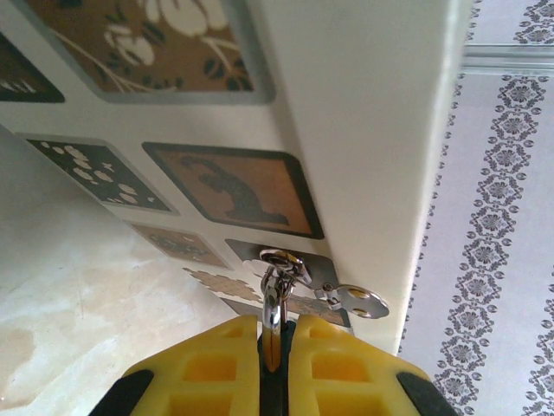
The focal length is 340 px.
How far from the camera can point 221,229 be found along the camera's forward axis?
7.8cm

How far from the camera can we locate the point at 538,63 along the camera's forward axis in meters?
0.598

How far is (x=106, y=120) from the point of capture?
2.10 inches

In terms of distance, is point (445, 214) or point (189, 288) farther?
point (445, 214)

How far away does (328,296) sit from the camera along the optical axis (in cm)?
9.4

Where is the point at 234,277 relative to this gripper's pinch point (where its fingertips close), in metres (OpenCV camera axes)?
(-0.014, -0.011, 0.024)

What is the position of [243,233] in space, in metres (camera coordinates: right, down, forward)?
(-0.006, 0.005, 0.076)

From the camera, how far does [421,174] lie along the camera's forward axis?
1.59 inches

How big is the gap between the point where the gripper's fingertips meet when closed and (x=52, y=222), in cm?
7.2

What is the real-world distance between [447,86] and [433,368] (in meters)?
0.705

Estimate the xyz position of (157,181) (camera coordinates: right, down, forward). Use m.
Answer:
(-0.023, -0.006, 0.067)

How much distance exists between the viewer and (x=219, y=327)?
0.084 metres

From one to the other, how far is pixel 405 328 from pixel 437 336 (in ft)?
0.182

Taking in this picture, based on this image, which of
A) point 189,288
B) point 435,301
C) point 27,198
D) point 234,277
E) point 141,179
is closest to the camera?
point 141,179

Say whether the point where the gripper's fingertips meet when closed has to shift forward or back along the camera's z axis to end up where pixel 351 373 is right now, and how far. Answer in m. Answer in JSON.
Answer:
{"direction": "back", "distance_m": 0.022}

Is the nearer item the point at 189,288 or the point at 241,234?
the point at 241,234

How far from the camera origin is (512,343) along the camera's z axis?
56.8 cm

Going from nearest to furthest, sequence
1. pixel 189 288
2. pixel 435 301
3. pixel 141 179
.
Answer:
pixel 141 179
pixel 189 288
pixel 435 301

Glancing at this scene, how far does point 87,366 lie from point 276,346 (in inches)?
3.37

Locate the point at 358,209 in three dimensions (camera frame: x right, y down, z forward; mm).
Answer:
(13, 0, 51)

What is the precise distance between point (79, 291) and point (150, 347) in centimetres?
5.2

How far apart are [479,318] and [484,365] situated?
78 millimetres

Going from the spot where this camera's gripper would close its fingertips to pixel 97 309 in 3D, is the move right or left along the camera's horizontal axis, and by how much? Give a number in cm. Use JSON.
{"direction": "left", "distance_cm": 6.2}

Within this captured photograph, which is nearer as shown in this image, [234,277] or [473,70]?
[234,277]

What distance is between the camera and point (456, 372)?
1.949 feet

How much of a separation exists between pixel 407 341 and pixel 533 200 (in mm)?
333

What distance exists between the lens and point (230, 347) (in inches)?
2.89
